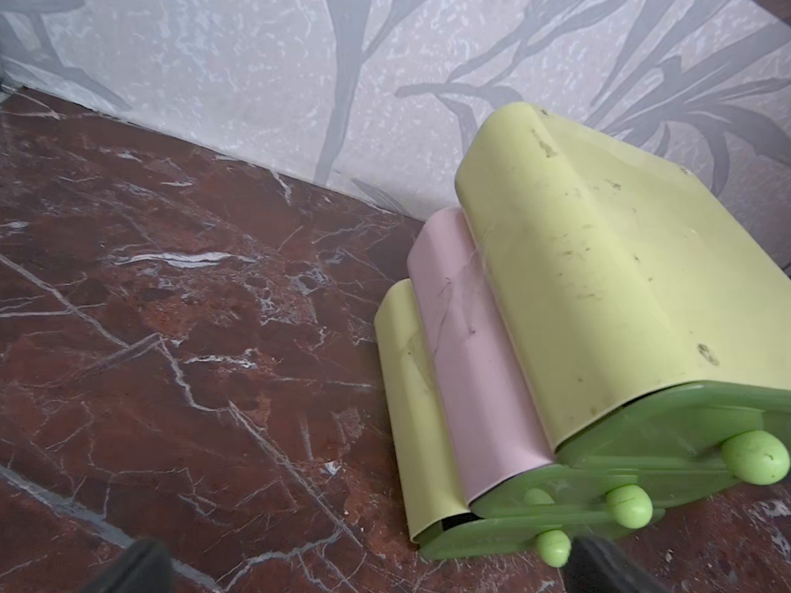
lateral and vertical gripper move to the drawer @ (x=613, y=275) = 10.6 centimeters to the right and 2.4 centimeters up
the drawer @ (x=613, y=275) forward separation from the fingertips along the approach axis = 10.6 centimeters
